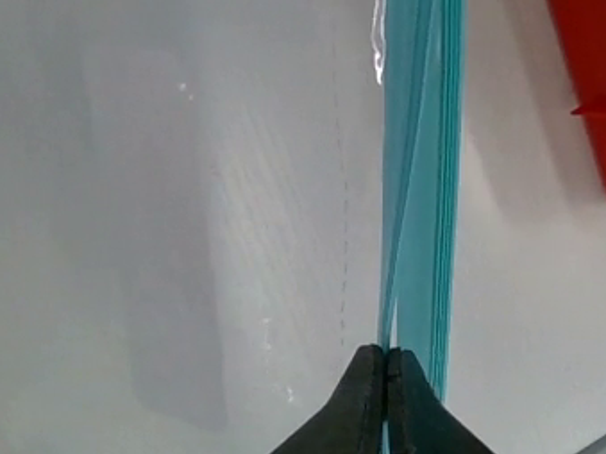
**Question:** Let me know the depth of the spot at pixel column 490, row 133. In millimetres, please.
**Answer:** 308 millimetres

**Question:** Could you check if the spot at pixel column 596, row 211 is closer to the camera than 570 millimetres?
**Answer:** yes

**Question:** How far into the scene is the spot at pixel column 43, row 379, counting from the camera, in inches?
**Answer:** 10.8 inches

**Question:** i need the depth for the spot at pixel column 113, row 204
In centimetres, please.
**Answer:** 27.0 centimetres

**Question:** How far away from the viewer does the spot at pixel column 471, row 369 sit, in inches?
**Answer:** 12.9 inches

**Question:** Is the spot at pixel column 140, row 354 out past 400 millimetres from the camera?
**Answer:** no

